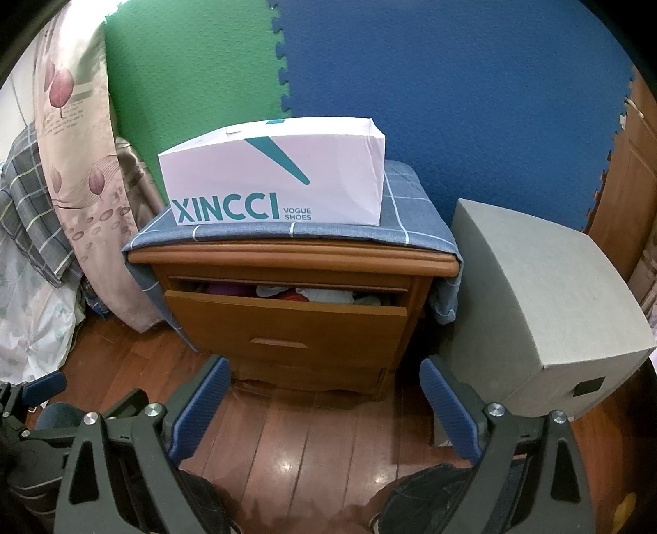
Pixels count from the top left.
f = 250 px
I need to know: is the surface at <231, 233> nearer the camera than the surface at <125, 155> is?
Yes.
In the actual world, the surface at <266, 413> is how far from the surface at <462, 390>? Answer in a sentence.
The distance is about 0.625 metres.
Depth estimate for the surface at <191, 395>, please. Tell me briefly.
Looks like 0.076 metres.
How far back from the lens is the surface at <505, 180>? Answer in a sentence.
The surface at <505, 180> sits about 0.517 metres away.
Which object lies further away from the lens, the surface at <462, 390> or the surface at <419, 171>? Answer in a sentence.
The surface at <419, 171> is more distant.
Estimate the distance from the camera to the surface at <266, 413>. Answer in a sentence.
Its depth is about 0.588 metres.
